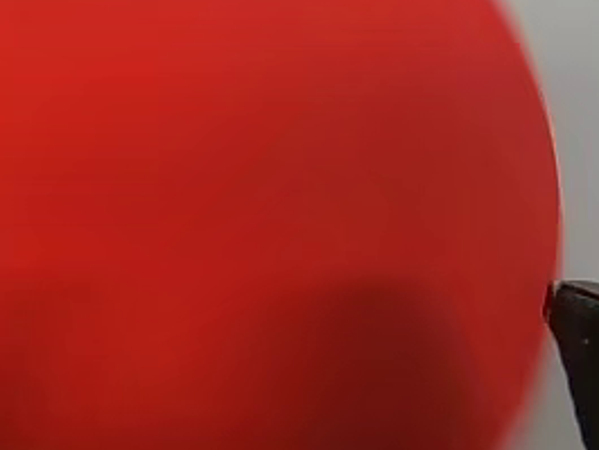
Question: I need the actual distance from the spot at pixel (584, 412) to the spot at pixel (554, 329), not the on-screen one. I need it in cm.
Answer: 1.0 centimeters

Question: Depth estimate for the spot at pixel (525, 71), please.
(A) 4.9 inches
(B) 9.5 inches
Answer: (A)

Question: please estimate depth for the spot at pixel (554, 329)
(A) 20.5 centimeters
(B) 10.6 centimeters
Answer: (B)

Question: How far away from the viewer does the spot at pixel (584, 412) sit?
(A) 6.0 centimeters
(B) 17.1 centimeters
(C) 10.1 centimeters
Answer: (C)

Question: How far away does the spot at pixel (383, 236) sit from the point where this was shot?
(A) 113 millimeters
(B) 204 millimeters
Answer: (A)

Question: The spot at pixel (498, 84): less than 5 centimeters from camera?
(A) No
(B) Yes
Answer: (A)

